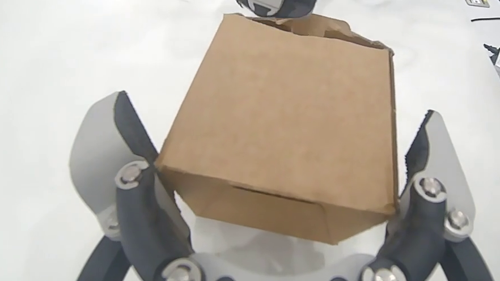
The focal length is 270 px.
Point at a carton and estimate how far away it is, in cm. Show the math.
Position in the image: (290, 125)
Opposite edges: (184, 100), (396, 145)
Size in the image = √((396 - 184)² + (145 - 100)²) = 217 px
Actual size ≈ 8.1 cm
Distance = focal length × actual size / size in the image = 270 × 8.1 / 217 = 10.1 cm
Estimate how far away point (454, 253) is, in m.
0.074
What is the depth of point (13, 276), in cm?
12.4
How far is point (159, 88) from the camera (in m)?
0.197
